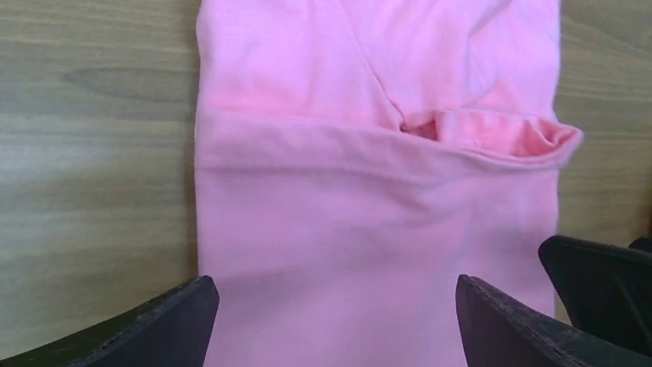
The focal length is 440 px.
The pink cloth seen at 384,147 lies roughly 85 millimetres from the fingertips.
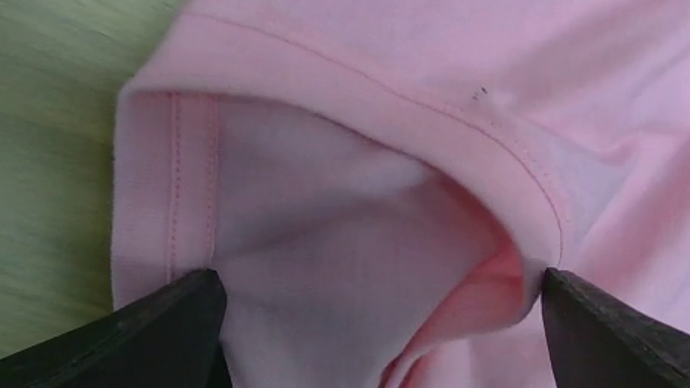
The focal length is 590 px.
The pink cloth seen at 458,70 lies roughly 60 millimetres from the fingertips.
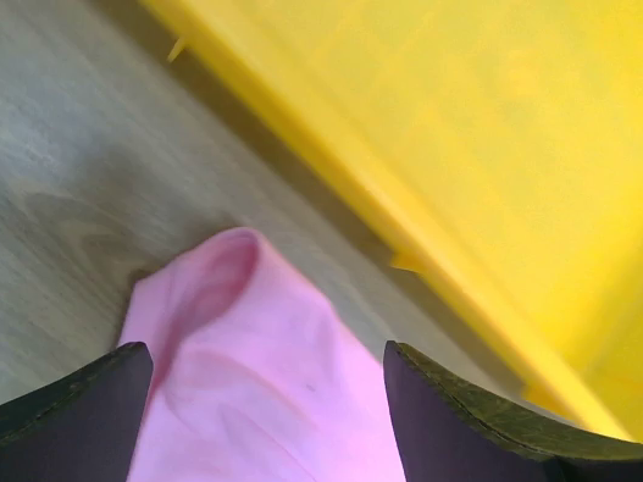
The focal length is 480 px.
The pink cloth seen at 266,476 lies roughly 106 millimetres from the fingertips.
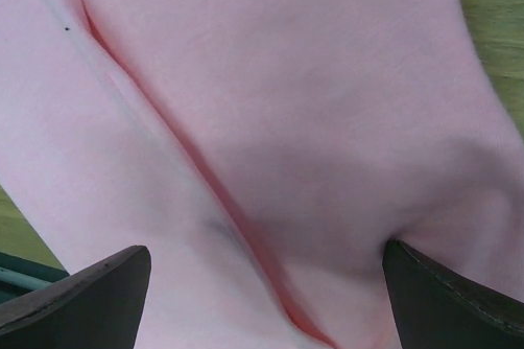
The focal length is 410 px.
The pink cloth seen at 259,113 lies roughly 50 millimetres from the fingertips.
